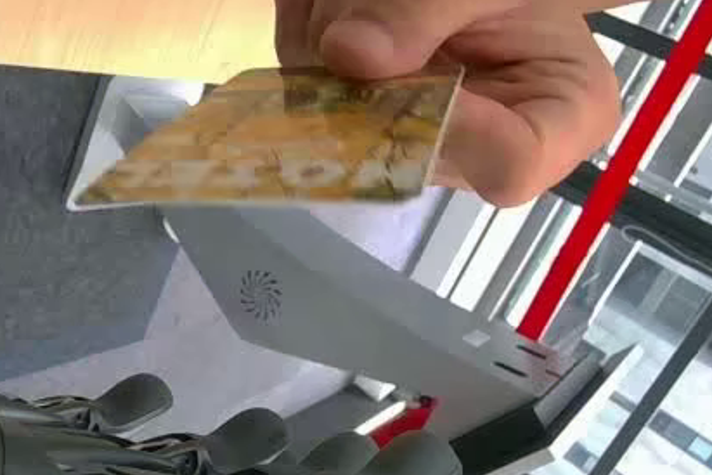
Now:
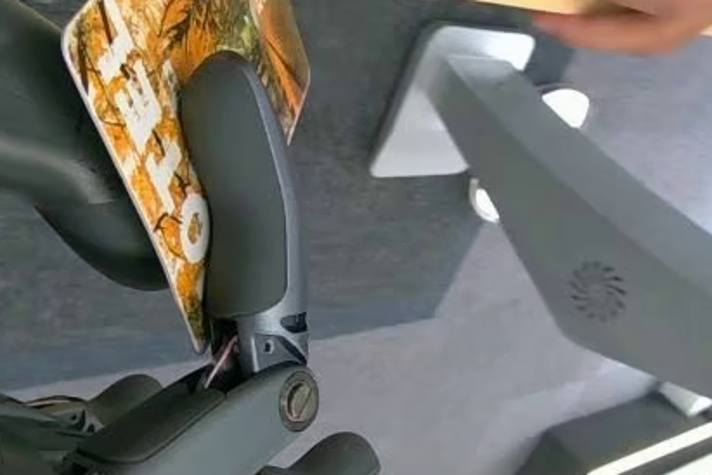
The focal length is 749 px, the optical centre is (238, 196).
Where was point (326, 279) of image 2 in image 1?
[34, 313]
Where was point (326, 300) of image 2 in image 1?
[37, 333]
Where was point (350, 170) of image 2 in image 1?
[46, 205]
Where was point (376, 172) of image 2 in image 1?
[71, 206]
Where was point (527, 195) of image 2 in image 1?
[200, 217]
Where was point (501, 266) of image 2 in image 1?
[193, 282]
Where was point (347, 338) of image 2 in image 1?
[60, 369]
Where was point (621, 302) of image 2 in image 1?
[277, 300]
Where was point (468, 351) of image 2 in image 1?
[181, 367]
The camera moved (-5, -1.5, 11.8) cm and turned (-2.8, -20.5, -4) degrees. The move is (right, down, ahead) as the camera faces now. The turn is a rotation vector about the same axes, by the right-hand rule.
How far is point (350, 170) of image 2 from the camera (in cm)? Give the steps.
Same point in image 1: (46, 205)
Lens distortion: small
Without the rotation = (46, 205) rotated by (2.8, 20.5, 4) degrees = (319, 164)
Disparity in x = 319 - 350 = -31 px
Pixels from centre = 319 - 238 = 81 px
Depth = (focal length × move right - pixels from centre × move ahead) / disparity = (749 × (-5) - 81 × 11.8) / (-31) = (-3745 - 955.8) / (-31) = -4700.8 / (-31) = 151.6 cm
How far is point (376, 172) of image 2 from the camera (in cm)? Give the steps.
Same point in image 1: (71, 206)
Lens distortion: small
Without the rotation = (71, 206) rotated by (2.8, 20.5, 4) degrees = (343, 167)
Disparity in x = 343 - 376 = -33 px
Pixels from centre = 343 - 238 = 105 px
Depth = (focal length × move right - pixels from centre × move ahead) / disparity = (749 × (-5) - 105 × 11.8) / (-33) = (-3745 - 1239) / (-33) = -4984 / (-33) = 151.0 cm
